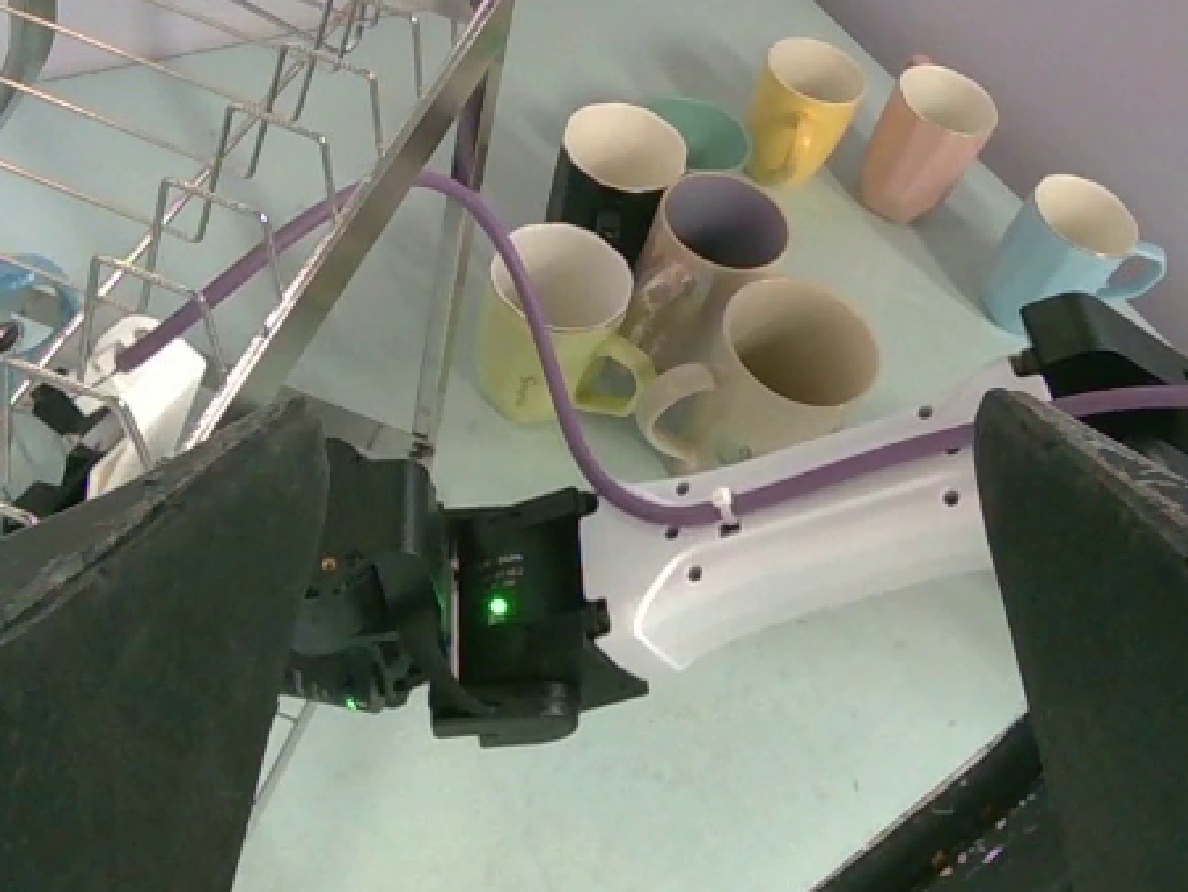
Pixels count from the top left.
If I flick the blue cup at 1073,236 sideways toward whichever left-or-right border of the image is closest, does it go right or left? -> right
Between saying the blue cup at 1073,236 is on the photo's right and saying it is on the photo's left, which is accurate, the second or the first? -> the first
